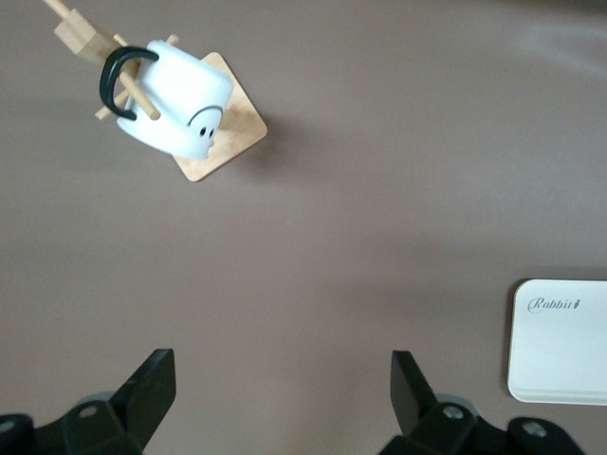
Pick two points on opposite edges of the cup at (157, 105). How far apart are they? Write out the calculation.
Actual size: about 8.9 cm
Edge pixels: (140, 141), (184, 52)
Size in pixels = sqrt((184 - 140)^2 + (141 - 52)^2) = 99 px
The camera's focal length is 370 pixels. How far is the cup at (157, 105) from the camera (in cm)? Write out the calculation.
Depth = focal length * actual size / size in pixels = 370 * 8.9 / 99 = 33.3 cm
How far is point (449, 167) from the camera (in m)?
0.616
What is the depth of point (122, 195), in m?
0.638
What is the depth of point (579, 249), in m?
0.622
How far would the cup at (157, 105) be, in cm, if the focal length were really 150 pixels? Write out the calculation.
Depth = focal length * actual size / size in pixels = 150 * 8.9 / 99 = 13.5 cm
